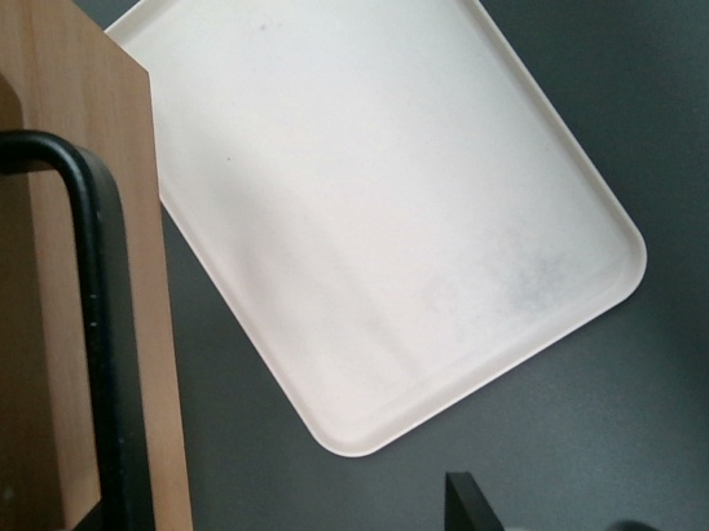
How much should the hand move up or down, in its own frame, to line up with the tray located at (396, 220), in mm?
91 millimeters up
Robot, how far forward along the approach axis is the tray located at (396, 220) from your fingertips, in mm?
approx. 222 millimeters
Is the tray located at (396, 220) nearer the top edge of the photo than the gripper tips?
yes
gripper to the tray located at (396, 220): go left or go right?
right
